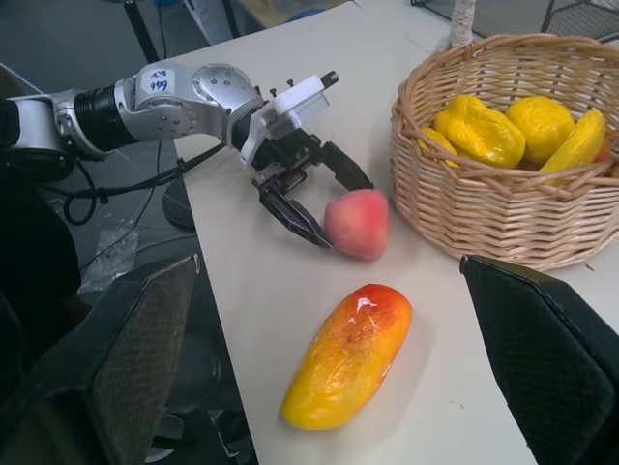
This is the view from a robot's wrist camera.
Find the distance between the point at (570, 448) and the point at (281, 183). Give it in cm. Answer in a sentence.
They're about 31.0 cm apart.
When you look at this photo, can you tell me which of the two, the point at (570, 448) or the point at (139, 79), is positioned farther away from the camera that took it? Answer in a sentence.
The point at (139, 79), it's more distant.
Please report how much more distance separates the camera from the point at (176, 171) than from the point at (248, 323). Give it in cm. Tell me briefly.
13.4 cm farther.
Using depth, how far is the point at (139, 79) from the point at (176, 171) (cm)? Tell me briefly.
Just about 13.4 cm.
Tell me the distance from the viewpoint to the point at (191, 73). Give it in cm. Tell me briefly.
34.0 cm or so.
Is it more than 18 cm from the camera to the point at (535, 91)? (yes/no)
Yes
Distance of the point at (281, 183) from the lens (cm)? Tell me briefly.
Depth: 35.5 cm.
